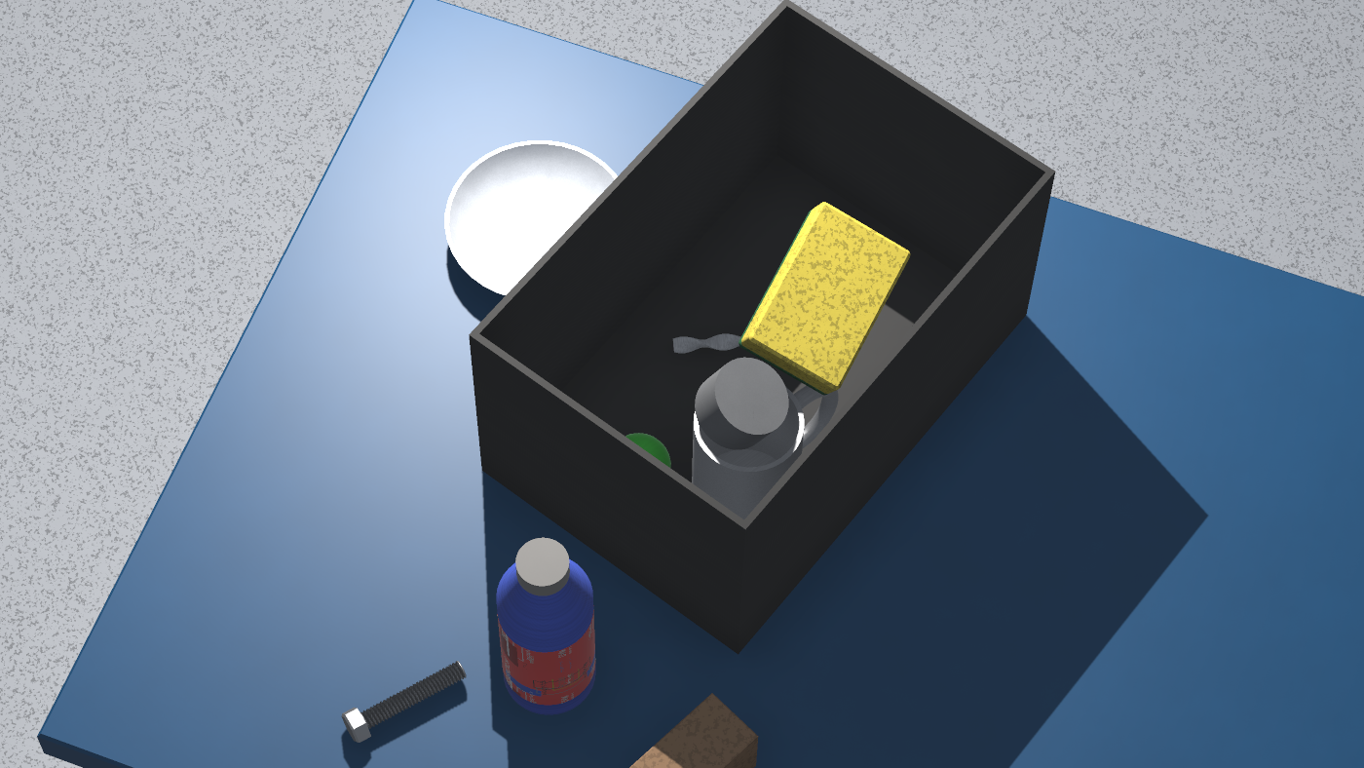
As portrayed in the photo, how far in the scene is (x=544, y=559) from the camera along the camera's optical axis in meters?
1.83

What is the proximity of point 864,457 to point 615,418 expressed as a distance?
0.583ft

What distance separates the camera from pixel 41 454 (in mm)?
2989

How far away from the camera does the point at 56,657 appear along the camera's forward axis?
289.3cm

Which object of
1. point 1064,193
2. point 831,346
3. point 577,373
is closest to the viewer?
point 831,346

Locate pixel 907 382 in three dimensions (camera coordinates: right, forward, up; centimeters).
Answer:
(13.3, 193.6, 0.1)

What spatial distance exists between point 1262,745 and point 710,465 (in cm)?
36.7

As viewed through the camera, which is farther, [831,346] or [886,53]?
[886,53]

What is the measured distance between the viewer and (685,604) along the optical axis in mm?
1970

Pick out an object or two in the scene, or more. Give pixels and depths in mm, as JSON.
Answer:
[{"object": "bolt", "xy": [399, 702], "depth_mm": 1941}, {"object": "bottle", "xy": [547, 629], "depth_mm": 1855}]

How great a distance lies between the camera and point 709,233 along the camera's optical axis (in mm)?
2112

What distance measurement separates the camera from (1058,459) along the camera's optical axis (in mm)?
2039

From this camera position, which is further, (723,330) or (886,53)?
(886,53)

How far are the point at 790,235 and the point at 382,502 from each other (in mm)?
318

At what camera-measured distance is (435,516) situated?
201.6cm

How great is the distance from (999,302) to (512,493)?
32.1 centimetres

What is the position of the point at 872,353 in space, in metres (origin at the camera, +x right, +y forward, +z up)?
(0.120, 2.070, 0.019)

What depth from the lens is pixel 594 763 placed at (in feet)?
6.36
